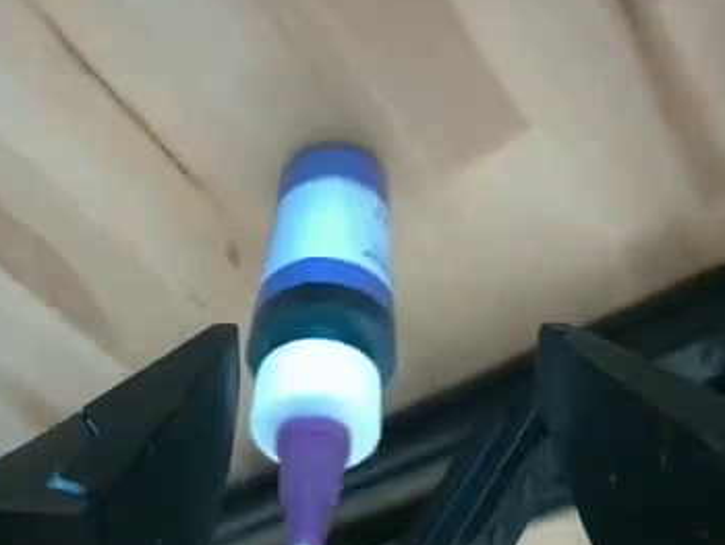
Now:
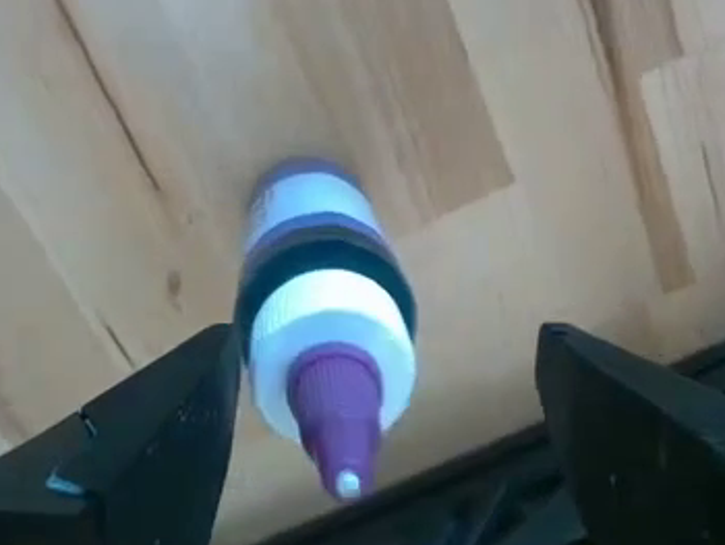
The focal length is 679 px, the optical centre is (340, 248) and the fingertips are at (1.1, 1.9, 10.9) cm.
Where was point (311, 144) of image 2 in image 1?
[325, 125]
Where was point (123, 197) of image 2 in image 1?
[173, 196]
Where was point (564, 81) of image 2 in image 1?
[571, 20]
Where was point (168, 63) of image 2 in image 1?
[177, 77]
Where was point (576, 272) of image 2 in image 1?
[605, 197]
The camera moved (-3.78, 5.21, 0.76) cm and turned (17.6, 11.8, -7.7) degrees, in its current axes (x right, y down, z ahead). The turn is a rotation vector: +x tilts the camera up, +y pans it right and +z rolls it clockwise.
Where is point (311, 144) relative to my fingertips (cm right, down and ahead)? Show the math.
Match in image 1: (325, 125)
Lens distortion: small
Without the rotation = (325, 125) rotated by (-17.6, -11.8, 7.7) degrees = (185, 324)
Parallax in y = 324 - 144 = 180 px
Pixels from centre = 324 - 248 = 76 px
Depth = (focal length · move down - pixels from centre · move ahead) / parallax = (679 · 5.21 - 76 · 0.76) / 180 = (3537.59 - 57.76) / 180 = 3479.83 / 180 = 19.3 cm
Right of the camera = (x - centre x) · depth / focal length = (311 - 340) · 19.3 / 679 = -0.8 cm
Down from the camera = (y - centre y) · depth / focal length = (144 - 248) · 19.3 / 679 = -3.0 cm
From the fingertips = (right, down, depth) - fingertips = (-0.8, -3.0, 19.3) - (1.1, 1.9, 10.9) = (-1.9, -4.9, 8.4) cm
Is that point where the fingertips would close? no
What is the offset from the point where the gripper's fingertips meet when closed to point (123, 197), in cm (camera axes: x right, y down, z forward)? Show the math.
Match in image 1: (173, 196)
Lens distortion: small
Without the rotation = (173, 196) rotated by (-17.6, -11.8, 7.7) degrees = (4, 377)
Parallax in y = 377 - 197 = 180 px
Pixels from centre = 377 - 248 = 129 px
Depth = (focal length · move down - pixels from centre · move ahead) / parallax = (679 · 5.21 - 129 · 0.76) / 180 = (3537.59 - 98.04) / 180 = 3439.55 / 180 = 19.1 cm
Right of the camera = (x - centre x) · depth / focal length = (123 - 340) · 19.1 / 679 = -6.1 cm
Down from the camera = (y - centre y) · depth / focal length = (197 - 248) · 19.1 / 679 = -1.4 cm
From the fingertips = (right, down, depth) - fingertips = (-6.1, -1.4, 19.1) - (1.1, 1.9, 10.9) = (-7.2, -3.3, 8.2) cm
Is that point where the fingertips would close? no
